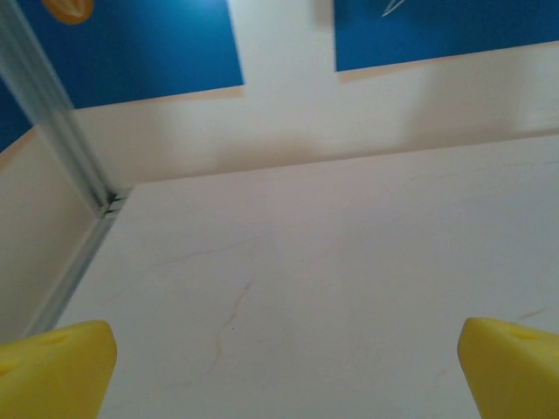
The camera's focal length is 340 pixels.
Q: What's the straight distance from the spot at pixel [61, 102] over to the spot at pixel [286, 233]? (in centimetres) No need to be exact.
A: approx. 37 cm
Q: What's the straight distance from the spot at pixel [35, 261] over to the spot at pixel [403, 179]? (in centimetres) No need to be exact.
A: approx. 49 cm
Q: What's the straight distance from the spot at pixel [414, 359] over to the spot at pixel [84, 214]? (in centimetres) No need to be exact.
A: approx. 51 cm
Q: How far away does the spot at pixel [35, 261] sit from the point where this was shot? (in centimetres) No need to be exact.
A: approx. 43 cm
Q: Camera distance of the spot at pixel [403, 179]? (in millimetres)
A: approx. 464 mm
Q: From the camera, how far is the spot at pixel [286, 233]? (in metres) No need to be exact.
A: approx. 0.41 m
